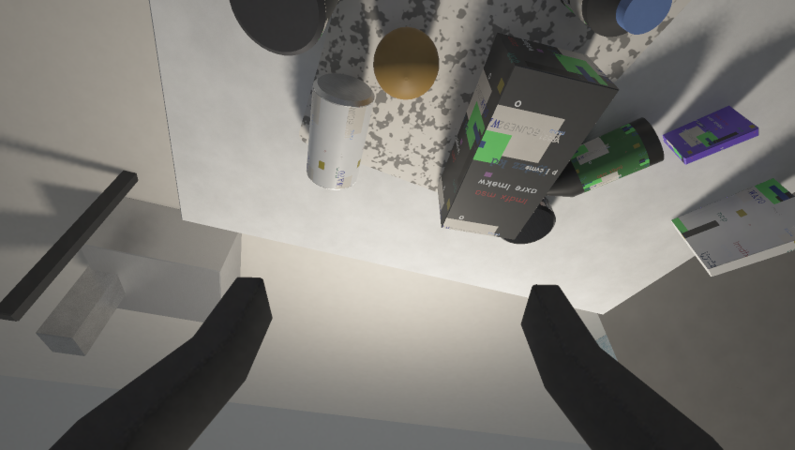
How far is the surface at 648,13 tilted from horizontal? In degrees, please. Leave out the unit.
0

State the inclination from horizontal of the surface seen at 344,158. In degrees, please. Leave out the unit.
24

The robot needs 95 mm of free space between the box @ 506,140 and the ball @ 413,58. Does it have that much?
no

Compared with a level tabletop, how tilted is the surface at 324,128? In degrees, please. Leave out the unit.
24

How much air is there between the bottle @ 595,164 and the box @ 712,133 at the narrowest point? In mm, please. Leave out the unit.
21

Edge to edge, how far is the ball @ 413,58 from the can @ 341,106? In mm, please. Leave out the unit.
14

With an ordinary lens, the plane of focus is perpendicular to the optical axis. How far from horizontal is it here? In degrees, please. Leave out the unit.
46

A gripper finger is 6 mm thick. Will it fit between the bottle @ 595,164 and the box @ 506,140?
no

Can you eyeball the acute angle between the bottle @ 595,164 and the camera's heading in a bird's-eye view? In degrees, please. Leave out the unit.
54

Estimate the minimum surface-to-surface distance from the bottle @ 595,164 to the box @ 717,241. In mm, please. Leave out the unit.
180

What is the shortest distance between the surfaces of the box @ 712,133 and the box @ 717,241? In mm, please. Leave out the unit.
158

